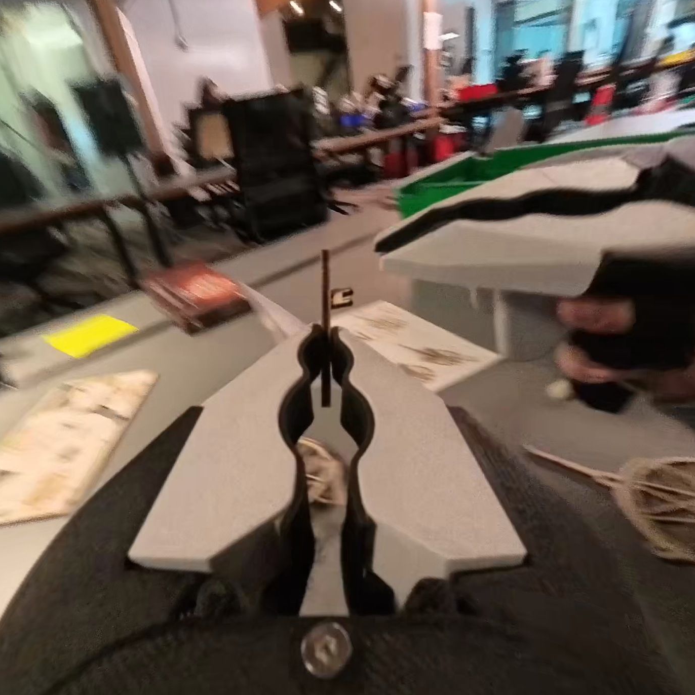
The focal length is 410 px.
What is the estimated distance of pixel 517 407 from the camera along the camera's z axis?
0.27 meters

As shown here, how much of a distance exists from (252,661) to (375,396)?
0.06 m

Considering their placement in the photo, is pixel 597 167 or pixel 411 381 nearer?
pixel 411 381

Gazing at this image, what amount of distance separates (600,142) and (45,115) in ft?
21.44

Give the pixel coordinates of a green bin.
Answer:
(466, 175)

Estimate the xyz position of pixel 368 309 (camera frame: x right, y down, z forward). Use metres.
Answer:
(0.021, -0.038, 0.435)

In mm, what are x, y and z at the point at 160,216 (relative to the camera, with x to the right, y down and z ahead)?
(-2203, -1519, 4809)

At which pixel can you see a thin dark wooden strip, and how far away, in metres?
(325,291), 0.148 metres

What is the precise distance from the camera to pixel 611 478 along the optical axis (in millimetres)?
206

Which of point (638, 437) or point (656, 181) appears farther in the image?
point (638, 437)

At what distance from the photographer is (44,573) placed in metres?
0.06

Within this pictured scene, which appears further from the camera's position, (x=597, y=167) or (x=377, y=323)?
(x=377, y=323)

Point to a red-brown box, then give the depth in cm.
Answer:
[197, 291], 51.3 cm

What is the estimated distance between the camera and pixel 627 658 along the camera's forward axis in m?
0.05

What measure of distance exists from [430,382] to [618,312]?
0.566 ft

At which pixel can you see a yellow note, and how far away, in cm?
(89, 333), 50.3 cm

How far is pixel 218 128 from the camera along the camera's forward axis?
2462 mm

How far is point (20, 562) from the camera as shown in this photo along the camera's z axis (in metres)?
0.21

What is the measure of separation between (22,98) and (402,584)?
21.797 ft

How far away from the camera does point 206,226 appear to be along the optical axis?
4.87m

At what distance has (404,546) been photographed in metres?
0.07
